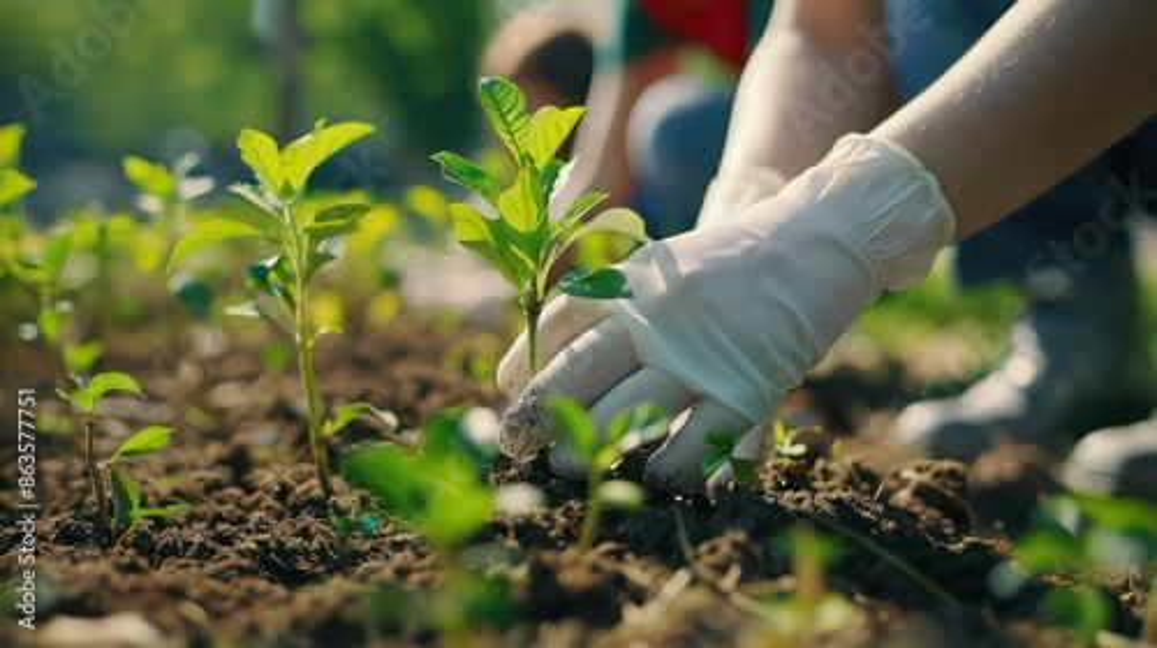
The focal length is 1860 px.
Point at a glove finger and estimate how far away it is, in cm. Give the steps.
Pixel: (618, 403)
Endpoints: (551, 464), (672, 376)
Size in the image = sqrt((672 - 551)**2 + (464 - 376)**2) = 150 px
Physical size ~ 5.9 cm
Distance from the camera = focal length * physical size / size in the image = 1860 * 5.9 / 150 = 73.2 cm
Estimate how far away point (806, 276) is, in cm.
76.3
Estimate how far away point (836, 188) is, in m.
0.78
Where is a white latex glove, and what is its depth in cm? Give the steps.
Pixel: (734, 311)
Endpoints: (503, 450), (938, 186)
Size in the image = sqrt((938 - 503)**2 + (450 - 186)**2) = 509 px
Physical size ~ 20.8 cm
Distance from the camera = focal length * physical size / size in the image = 1860 * 20.8 / 509 = 76.0 cm
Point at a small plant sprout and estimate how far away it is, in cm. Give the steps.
Pixel: (290, 246)
Endpoints: (267, 135), (327, 496)
Size in the image = sqrt((327 - 267)**2 + (496 - 135)**2) = 366 px
Physical size ~ 15.0 cm
Distance from the camera = focal length * physical size / size in the image = 1860 * 15.0 / 366 = 76.2 cm
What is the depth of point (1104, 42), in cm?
76.5
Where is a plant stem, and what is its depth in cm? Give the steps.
Pixel: (311, 389)
Endpoints: (299, 285), (327, 501)
Size in the image = sqrt((327 - 299)**2 + (501 - 285)**2) = 218 px
Physical size ~ 9.2 cm
Distance from the camera = focal length * physical size / size in the image = 1860 * 9.2 / 218 = 78.5 cm
